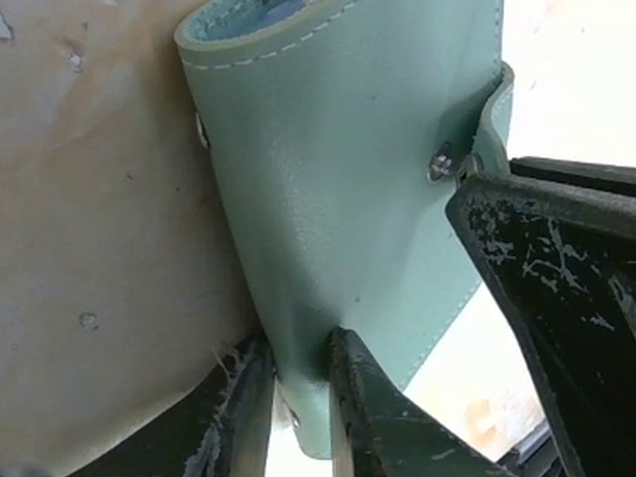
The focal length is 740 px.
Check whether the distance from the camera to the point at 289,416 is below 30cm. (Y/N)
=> Y.
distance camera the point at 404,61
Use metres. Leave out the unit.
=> 0.130
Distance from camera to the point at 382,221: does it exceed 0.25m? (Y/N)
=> N.
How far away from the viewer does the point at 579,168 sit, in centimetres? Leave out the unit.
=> 13.4
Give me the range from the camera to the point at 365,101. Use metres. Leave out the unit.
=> 0.125
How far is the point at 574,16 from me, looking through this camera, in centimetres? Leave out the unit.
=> 22.8
